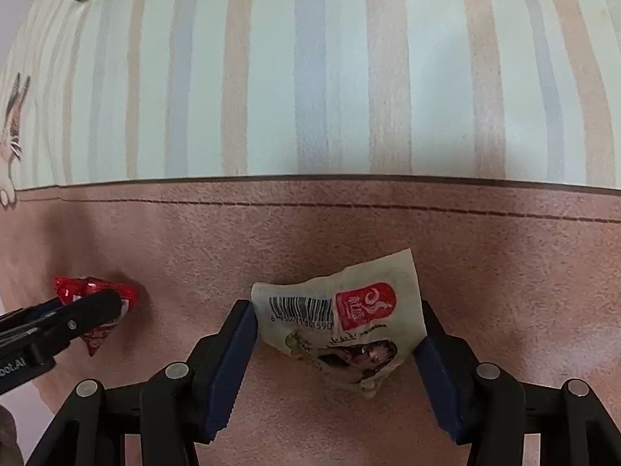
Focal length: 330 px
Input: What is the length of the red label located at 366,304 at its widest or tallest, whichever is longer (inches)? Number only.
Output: 0.7
